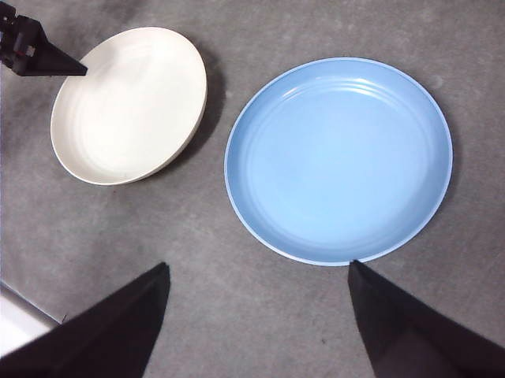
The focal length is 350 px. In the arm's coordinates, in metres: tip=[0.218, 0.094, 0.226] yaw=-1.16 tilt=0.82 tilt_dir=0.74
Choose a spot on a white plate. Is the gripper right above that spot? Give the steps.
White plate: pixel (123, 120)
Spot straight below the gripper: (335, 310)
Offset right in the image ≈ -0.228 m
Offset up in the image ≈ 0.215 m
Image right, in the arm's axes = (cos(yaw), sin(yaw)) = (cos(-1.16), sin(-1.16)) = (0.399, -0.917)
Image up, in the arm's axes = (-sin(yaw), cos(yaw)) = (0.917, 0.399)
Move = offset right * image right + offset up * image up = -0.228 * (0.399, -0.917) + 0.215 * (0.917, 0.399) = (0.106, 0.295) m
Goal = tip + move = (0.218, 0.094) + (0.106, 0.295) = (0.324, 0.389) m
Length of the move = sqrt(0.106^2 + 0.295^2) = 0.313 m
Lined up (within 0.02 m)? 0.313 >= 0.02, so no
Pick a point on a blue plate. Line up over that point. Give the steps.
Blue plate: pixel (339, 157)
Spot straight below the gripper: (335, 310)
Offset right in the image ≈ 0.016 m
Offset up in the image ≈ 0.137 m
Image right, in the arm's axes = (cos(yaw), sin(yaw)) = (cos(-1.16), sin(-1.16)) = (0.399, -0.917)
Image up, in the arm's axes = (-sin(yaw), cos(yaw)) = (0.917, 0.399)
Move = offset right * image right + offset up * image up = 0.016 * (0.399, -0.917) + 0.137 * (0.917, 0.399) = (0.132, 0.040) m
Goal = tip + move = (0.218, 0.094) + (0.132, 0.040) = (0.350, 0.134) m
Length of the move = sqrt(0.132^2 + 0.040^2) = 0.138 m
Lined up to begin with (within 0.02 m)? 0.138 >= 0.02, so no
